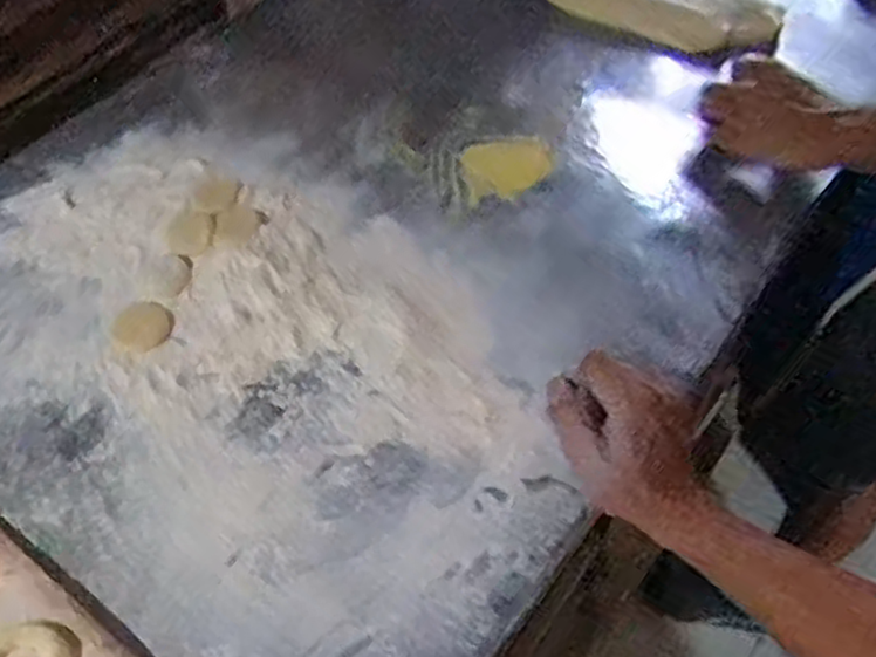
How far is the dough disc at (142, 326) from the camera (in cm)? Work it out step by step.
Edge pixels: (110, 326), (174, 326)
Actual size ≈ 5.2 cm
Size in pixels = 174 - 110 = 64 px
Focal length ≈ 830 px
Distance = focal length * actual size / size in pixels = 830 * 5.2 / 64 = 67.4 cm
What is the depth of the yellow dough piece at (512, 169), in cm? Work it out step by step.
Edge pixels: (459, 172), (555, 163)
Actual size ≈ 8.7 cm
Size in pixels = sqrt((555 - 459)^2 + (172 - 163)^2) = 96 px
Distance = focal length * actual size / size in pixels = 830 * 8.7 / 96 = 75.2 cm
